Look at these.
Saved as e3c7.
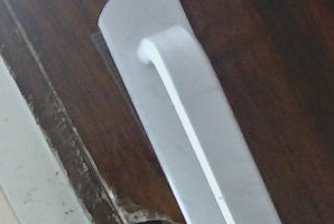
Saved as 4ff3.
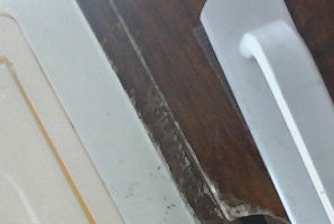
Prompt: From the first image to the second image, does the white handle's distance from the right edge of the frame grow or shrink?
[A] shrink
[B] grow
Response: A

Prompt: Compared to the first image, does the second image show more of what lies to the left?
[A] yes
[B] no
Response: A

